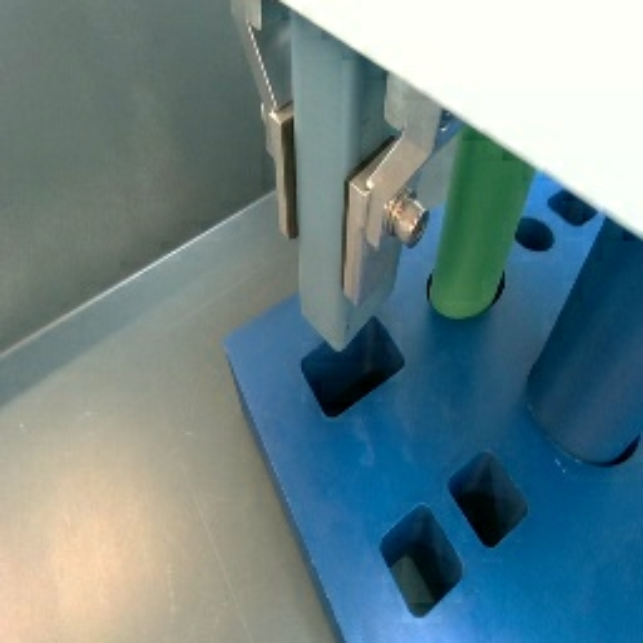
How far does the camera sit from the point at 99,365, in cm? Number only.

25.4

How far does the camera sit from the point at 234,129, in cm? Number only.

30.0

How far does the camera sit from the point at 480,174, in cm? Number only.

15.1

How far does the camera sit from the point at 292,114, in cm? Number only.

12.4

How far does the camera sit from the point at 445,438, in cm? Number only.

16.3

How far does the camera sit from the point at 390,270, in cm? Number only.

15.9

